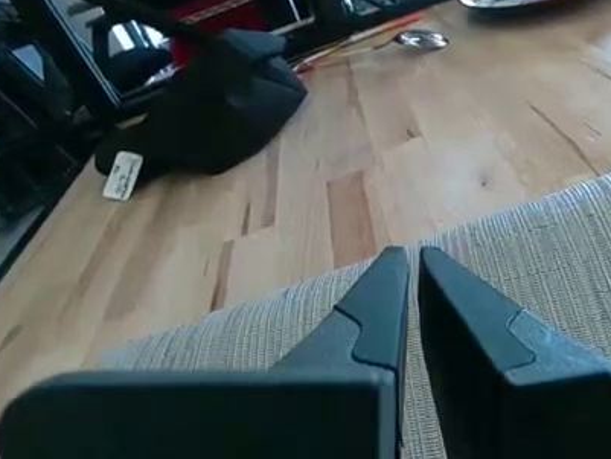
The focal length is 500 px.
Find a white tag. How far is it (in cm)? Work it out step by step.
Location: (128, 162)
Opposite edges: (114, 198), (132, 153)
Apparent span = √((132 − 114)² + (198 − 153)²) = 48 px
Real span ≈ 5.3 cm
Depth = focal length × real span / apparent span = 500 × 5.3 / 48 = 55.2 cm
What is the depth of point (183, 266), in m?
0.371
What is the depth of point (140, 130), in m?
0.526
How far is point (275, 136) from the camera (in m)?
0.510
